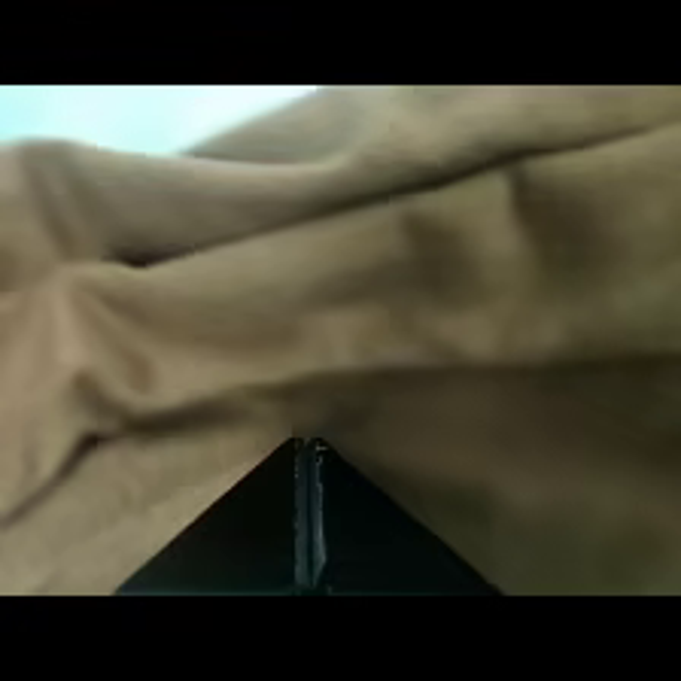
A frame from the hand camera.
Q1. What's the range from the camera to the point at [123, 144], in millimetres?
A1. It's about 172 mm away.

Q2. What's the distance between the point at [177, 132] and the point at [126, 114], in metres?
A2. Straight line: 0.013 m.

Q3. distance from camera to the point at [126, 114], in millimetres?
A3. About 171 mm.

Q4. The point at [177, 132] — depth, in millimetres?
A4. Estimated at 178 mm.

